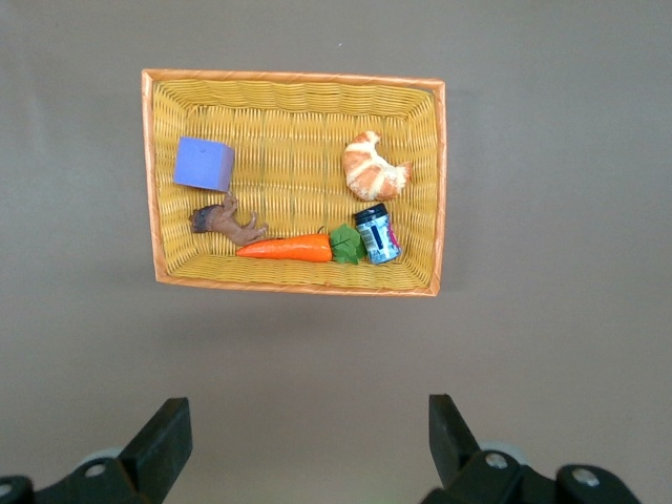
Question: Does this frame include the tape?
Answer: No

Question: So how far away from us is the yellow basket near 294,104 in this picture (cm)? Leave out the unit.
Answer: 56.7

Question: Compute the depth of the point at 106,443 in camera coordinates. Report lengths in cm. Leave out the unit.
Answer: 66.0

